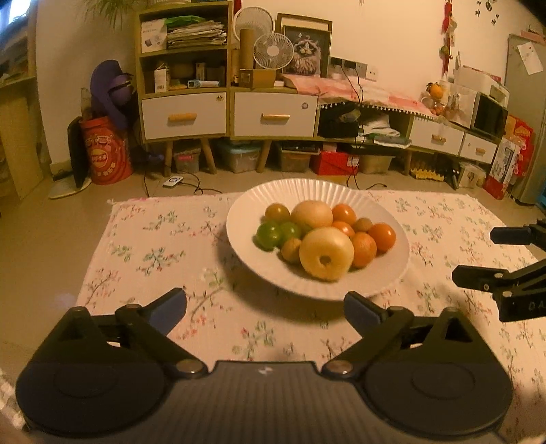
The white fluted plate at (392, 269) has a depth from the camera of 23.6 centimeters.
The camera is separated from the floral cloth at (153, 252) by 28.0 centimeters.
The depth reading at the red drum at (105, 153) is 100.3 centimeters.
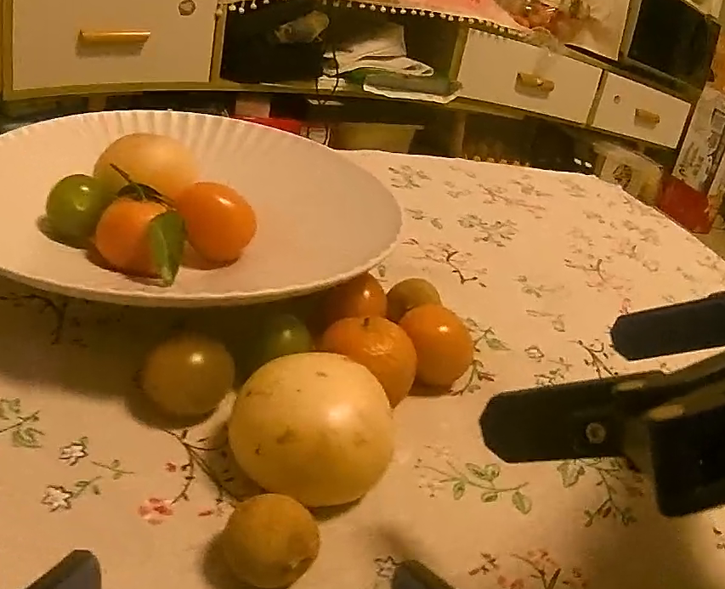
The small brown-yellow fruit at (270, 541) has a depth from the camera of 14.9 centimeters.
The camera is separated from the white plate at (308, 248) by 28.9 centimeters.
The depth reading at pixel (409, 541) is 18.5 centimeters.
